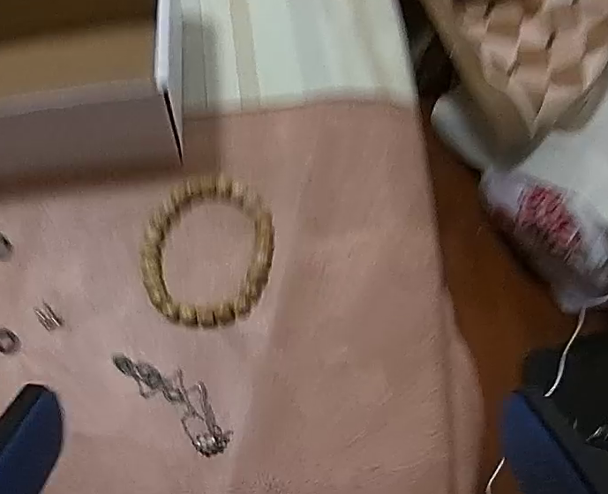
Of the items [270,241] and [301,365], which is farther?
[270,241]

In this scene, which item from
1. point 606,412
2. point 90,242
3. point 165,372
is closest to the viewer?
point 165,372

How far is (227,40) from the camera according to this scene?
0.332 metres

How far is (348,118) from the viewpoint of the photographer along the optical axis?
31.6 cm

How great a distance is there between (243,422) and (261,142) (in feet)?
0.508

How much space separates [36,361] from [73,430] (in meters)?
0.042

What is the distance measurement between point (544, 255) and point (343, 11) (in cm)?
45.9

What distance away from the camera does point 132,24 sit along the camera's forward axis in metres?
0.331

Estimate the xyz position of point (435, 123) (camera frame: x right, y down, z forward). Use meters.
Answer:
(0.204, -0.189, 0.810)

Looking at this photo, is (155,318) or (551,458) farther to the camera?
(155,318)

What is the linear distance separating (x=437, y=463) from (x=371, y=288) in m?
0.097

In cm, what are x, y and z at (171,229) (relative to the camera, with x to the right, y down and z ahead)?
(-7.0, -0.9, 28.5)

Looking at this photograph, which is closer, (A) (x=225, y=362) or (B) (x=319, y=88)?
(A) (x=225, y=362)

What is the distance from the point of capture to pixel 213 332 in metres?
0.268

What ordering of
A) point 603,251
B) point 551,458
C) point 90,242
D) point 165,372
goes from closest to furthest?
point 551,458 → point 165,372 → point 90,242 → point 603,251

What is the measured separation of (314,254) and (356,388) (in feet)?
0.240

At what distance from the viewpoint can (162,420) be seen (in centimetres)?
25.0

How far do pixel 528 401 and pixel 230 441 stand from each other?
0.183m

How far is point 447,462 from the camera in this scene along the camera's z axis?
25.5 centimetres

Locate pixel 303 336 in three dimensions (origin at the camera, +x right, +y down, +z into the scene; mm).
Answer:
(0, 45, 270)

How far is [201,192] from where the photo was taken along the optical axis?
293 millimetres

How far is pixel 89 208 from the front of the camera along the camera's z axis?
11.25 inches

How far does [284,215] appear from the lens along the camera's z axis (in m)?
0.292
